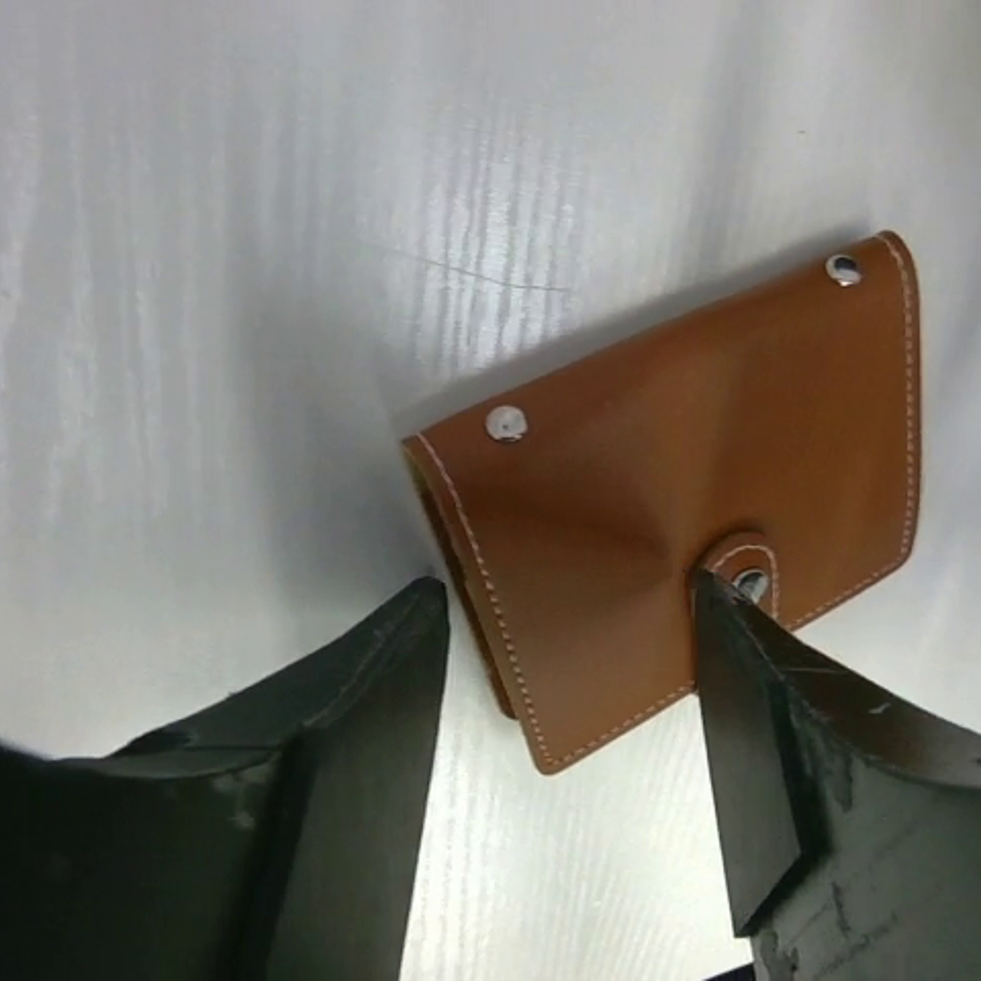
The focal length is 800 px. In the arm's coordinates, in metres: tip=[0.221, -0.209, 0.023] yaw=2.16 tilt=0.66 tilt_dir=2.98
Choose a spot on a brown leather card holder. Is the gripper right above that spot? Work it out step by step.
Brown leather card holder: at (740, 440)
Going straight down, the gripper lands at: (567, 594)
Error right in the image ≈ 0.035 m
Error up in the image ≈ 0.026 m
Image right, in the arm's axes = (cos(yaw), sin(yaw)) = (cos(2.16), sin(2.16)) = (-0.556, 0.831)
Image up, in the arm's axes = (-sin(yaw), cos(yaw)) = (-0.831, -0.556)
Move = error right × image right + error up × image up = 0.035 × (-0.556, 0.831) + 0.026 × (-0.831, -0.556) = (-0.041, 0.015) m
New position = tip + move = (0.221, -0.209) + (-0.041, 0.015) = (0.180, -0.194) m
Distance to move = √((-0.041)² + 0.015²) = 0.044 m
Lined up (within 0.02 m)? 0.044 ≥ 0.02, so no
